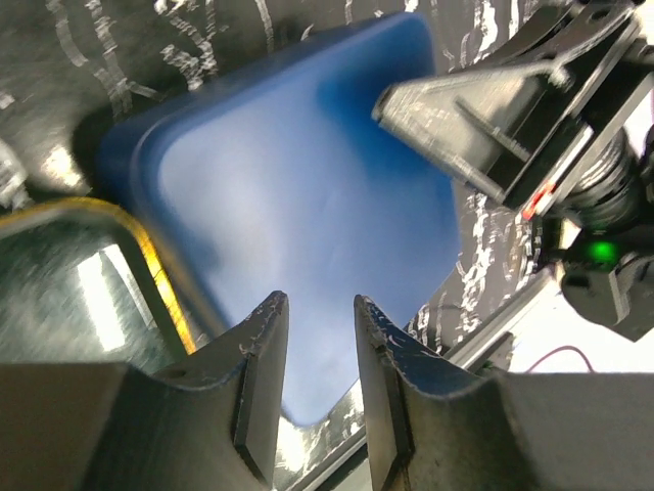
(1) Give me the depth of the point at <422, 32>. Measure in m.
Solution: Estimated at 0.215 meters.
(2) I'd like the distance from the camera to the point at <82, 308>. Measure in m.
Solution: Somewhere near 0.191 meters.
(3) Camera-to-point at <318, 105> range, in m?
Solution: That's 0.179 meters.
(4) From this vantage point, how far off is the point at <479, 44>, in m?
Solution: I'd estimate 0.377 meters.
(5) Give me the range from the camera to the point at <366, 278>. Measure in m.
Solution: About 0.228 meters.
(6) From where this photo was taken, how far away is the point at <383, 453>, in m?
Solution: It's 0.074 meters away.
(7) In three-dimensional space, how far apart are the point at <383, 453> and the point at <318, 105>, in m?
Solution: Best guess: 0.148 meters.
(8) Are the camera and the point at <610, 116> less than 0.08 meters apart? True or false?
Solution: False.
